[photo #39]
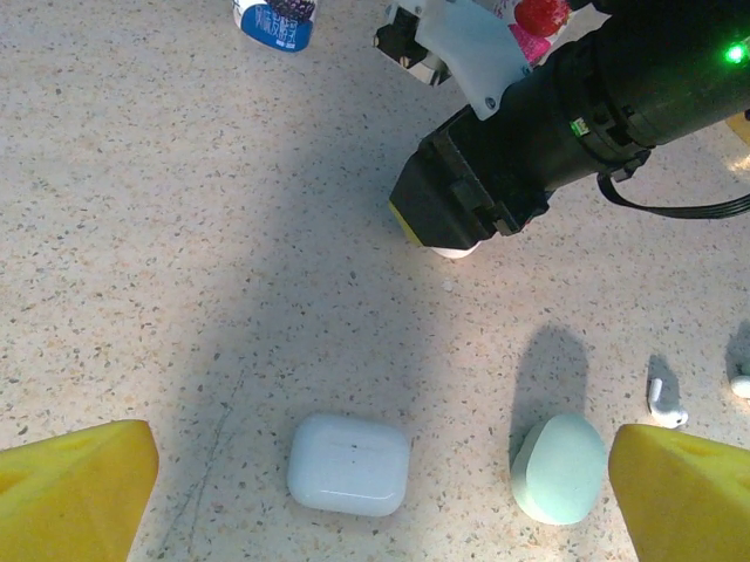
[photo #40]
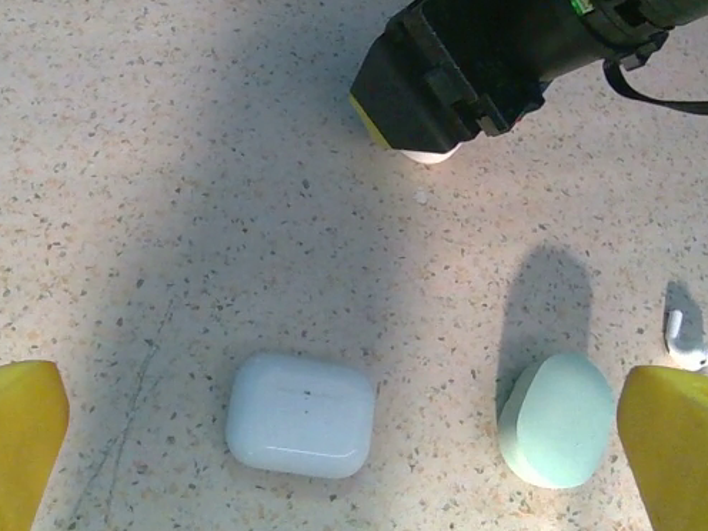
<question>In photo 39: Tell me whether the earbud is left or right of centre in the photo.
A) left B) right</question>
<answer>B) right</answer>
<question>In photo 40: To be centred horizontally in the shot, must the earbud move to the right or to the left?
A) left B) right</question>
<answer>A) left</answer>
